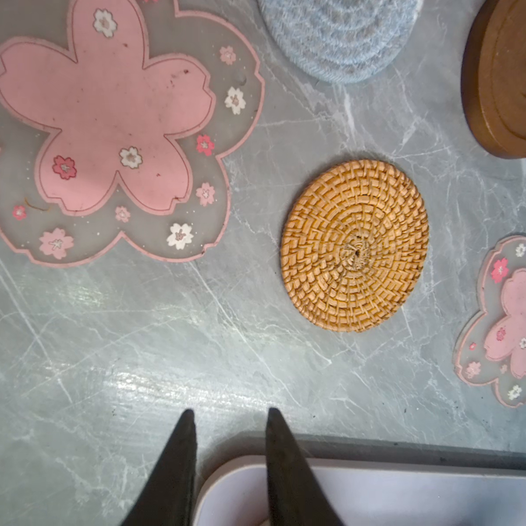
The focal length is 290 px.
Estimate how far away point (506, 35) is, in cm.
18.3
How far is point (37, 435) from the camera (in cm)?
17.1
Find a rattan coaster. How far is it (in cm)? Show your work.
Position in the image: (357, 225)
Edge pixels: (340, 331), (368, 160)
Size in the image = √((368 - 340)² + (331 - 160)²) = 173 px
True size ≈ 10.6 cm
Depth = focal length · true size / size in the image = 290 · 10.6 / 173 = 17.8 cm
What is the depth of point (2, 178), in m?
0.141
